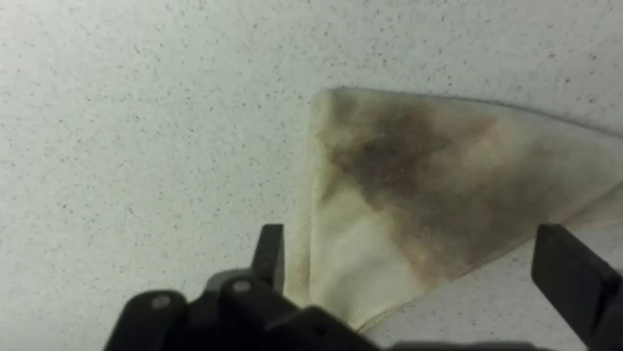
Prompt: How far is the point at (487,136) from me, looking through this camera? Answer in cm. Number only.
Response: 26.8

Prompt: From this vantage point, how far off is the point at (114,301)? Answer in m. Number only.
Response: 0.367

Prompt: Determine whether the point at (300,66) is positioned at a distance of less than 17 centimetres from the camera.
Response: no

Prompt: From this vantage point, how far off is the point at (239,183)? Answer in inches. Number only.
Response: 12.3

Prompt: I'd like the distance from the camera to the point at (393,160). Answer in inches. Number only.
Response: 11.2

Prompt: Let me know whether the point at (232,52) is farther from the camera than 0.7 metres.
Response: no

